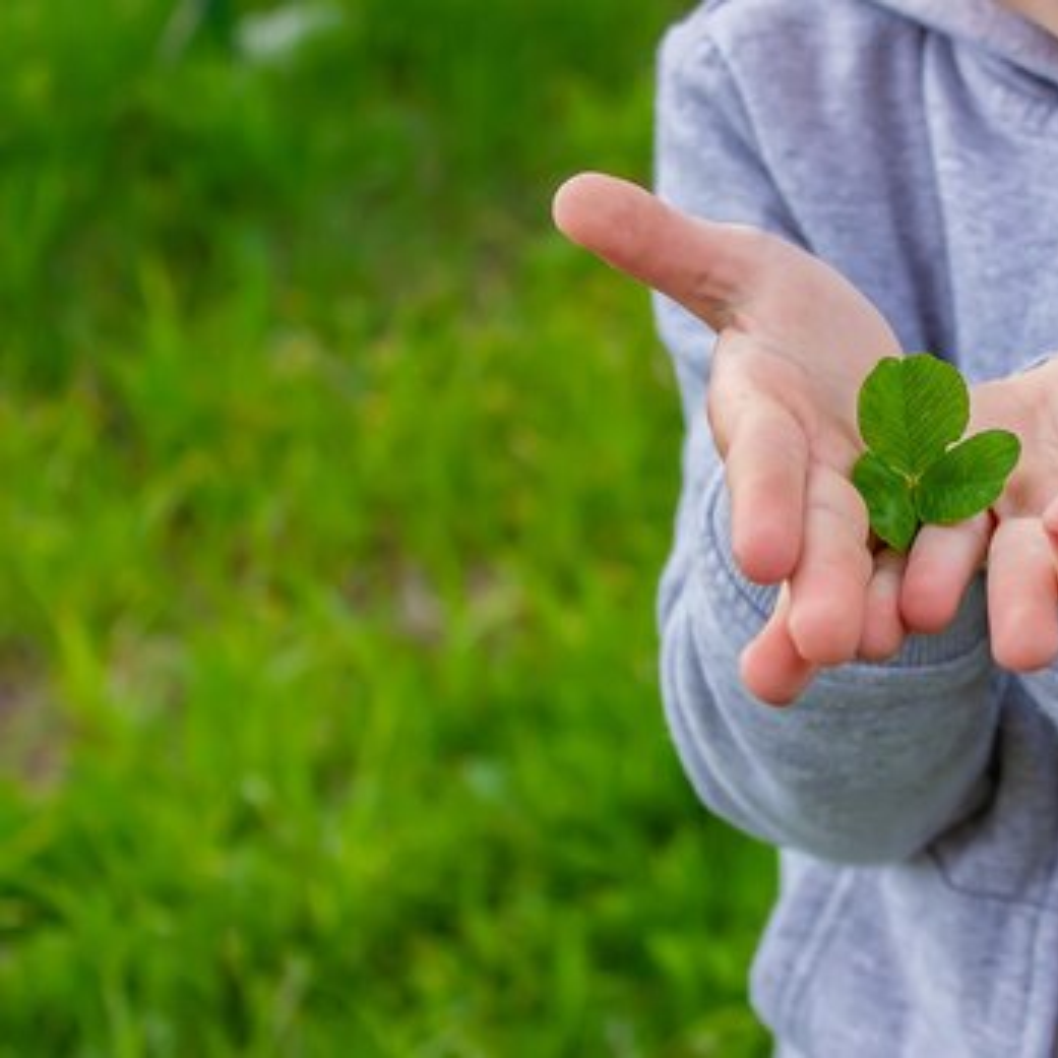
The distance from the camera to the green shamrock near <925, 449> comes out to 920 millimetres.
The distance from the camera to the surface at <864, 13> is 1132 millimetres.
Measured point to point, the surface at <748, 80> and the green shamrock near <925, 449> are 236 millimetres apart.
